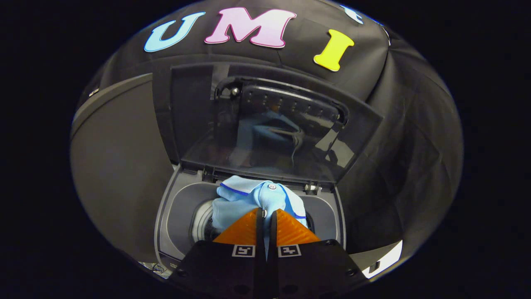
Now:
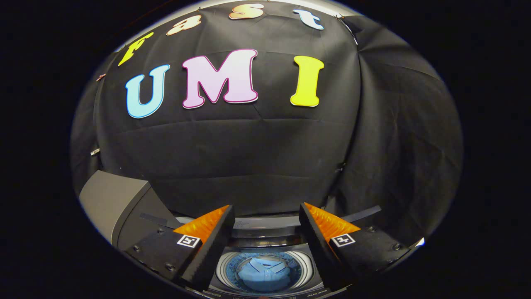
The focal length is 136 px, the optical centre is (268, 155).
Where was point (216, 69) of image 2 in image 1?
[252, 18]
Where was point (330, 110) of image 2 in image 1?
[347, 81]
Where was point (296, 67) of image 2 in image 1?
[328, 36]
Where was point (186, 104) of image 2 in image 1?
[208, 39]
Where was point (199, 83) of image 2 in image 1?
[230, 25]
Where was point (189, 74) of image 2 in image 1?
[222, 18]
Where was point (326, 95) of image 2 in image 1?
[348, 66]
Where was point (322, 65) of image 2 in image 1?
[352, 43]
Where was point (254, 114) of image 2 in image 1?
[275, 59]
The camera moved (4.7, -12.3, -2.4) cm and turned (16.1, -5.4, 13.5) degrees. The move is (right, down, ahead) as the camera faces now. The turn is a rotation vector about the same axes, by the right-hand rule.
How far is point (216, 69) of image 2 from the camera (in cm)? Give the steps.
Same point in image 1: (252, 18)
Lens distortion: too large to triangulate
Depth by eye ≈ 47.0 cm
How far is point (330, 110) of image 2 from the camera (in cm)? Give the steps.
Same point in image 1: (347, 81)
Lens distortion: too large to triangulate
Depth by eye ≈ 64.9 cm
